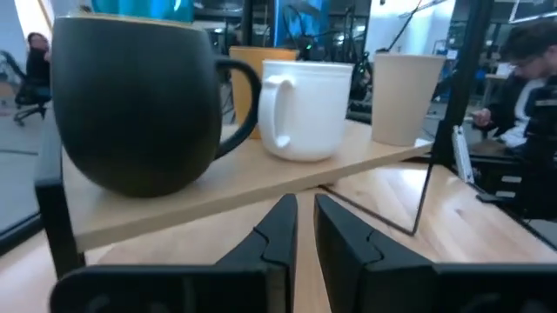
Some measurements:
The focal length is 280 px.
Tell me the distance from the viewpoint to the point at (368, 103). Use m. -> Its depth is about 1.04 m.
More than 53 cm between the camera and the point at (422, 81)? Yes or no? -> no
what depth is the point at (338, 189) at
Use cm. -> About 56 cm from the camera.
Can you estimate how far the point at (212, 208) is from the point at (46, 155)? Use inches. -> I get 4 in.
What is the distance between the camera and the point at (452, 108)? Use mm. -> Estimated at 701 mm.
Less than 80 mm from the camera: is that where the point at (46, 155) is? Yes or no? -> no
